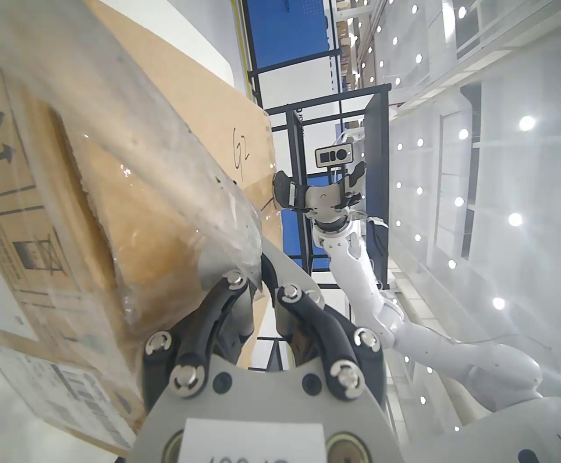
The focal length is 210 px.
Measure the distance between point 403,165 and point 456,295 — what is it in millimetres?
3692

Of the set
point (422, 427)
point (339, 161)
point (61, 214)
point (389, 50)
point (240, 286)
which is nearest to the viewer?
point (61, 214)

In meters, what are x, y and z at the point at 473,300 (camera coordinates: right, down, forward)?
(4.714, 1.507, 4.507)

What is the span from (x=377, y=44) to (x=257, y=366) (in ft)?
24.744

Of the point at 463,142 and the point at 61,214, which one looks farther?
the point at 463,142

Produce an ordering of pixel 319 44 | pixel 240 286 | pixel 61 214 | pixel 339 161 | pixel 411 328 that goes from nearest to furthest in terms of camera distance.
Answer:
pixel 61 214
pixel 240 286
pixel 339 161
pixel 411 328
pixel 319 44

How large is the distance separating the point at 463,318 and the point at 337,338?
6.607 meters

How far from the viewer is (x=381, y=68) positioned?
17.170 feet

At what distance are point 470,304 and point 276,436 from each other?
6703mm

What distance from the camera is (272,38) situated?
246.9cm

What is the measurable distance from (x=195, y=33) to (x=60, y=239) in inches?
21.68

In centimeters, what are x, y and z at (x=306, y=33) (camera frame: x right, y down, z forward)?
(45.8, -240.3, 236.8)

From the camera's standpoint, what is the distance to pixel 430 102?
4.918 m

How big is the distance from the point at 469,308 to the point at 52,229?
22.312 ft

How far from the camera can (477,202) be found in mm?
4287

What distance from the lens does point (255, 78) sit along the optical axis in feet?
8.684

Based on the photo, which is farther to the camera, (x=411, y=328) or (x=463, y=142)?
(x=463, y=142)

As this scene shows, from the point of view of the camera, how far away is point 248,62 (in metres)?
2.605

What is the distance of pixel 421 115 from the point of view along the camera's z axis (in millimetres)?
5181

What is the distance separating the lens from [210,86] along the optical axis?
0.141m

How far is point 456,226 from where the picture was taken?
15.834ft

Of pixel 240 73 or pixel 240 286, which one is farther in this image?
pixel 240 73

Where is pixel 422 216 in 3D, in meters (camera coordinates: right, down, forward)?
(4.222, -0.516, 5.582)
